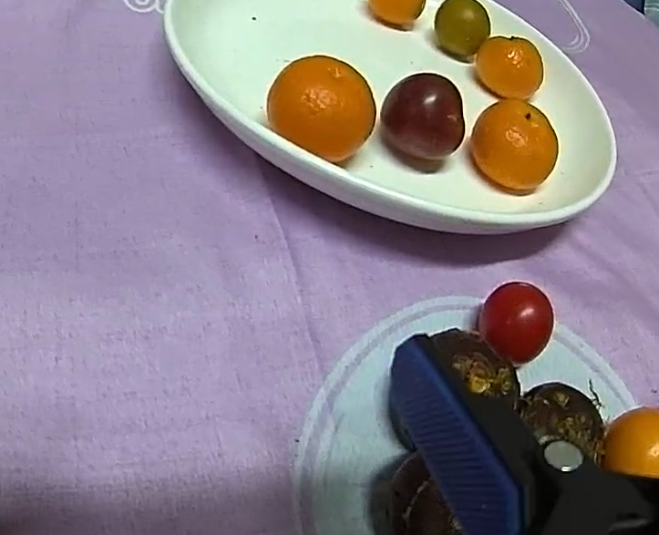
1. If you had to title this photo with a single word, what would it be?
Fruit
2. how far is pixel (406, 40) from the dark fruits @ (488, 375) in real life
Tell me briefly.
Just about 9.3in.
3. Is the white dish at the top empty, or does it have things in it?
It has things in it
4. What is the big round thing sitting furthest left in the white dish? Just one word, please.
Orange
